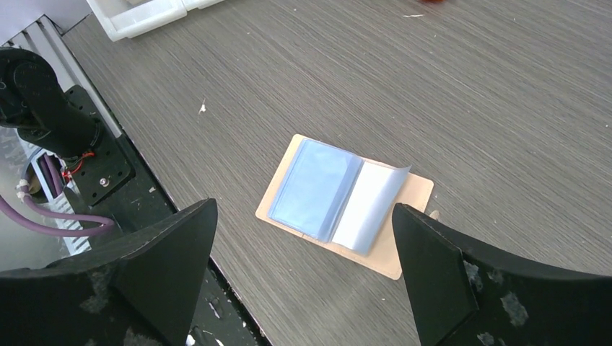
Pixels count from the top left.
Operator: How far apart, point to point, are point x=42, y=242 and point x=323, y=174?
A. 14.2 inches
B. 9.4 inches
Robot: A.
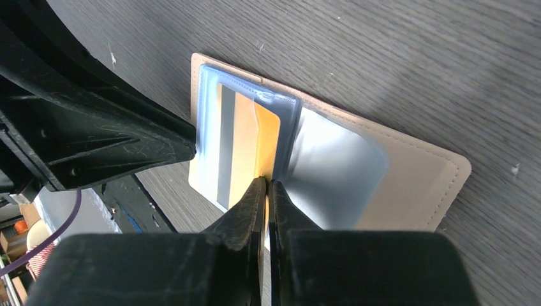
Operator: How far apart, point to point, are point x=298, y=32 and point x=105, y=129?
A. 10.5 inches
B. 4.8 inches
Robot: B.
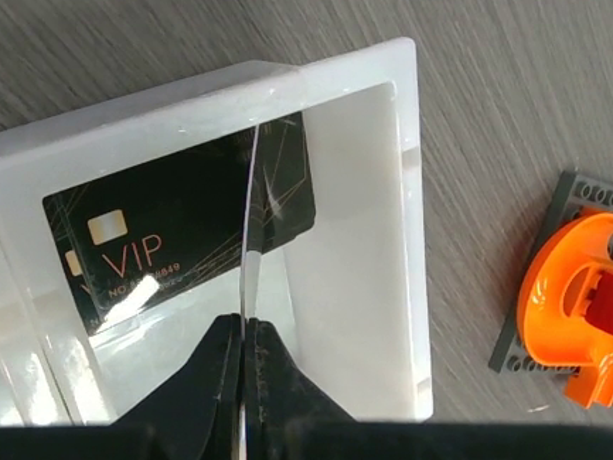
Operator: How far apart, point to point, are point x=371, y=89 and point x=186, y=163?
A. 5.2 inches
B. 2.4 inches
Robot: B.
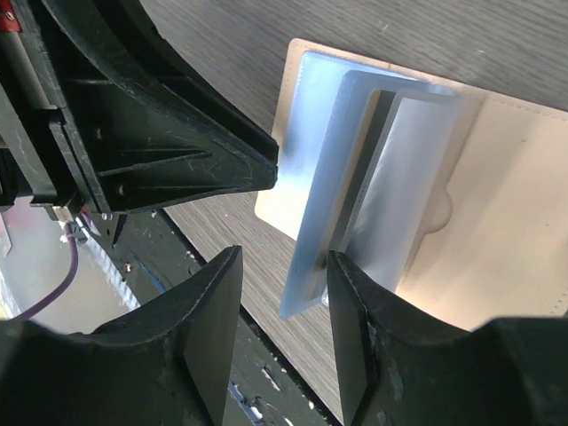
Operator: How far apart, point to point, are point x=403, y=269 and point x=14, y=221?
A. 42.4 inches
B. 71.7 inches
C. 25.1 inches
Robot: C.
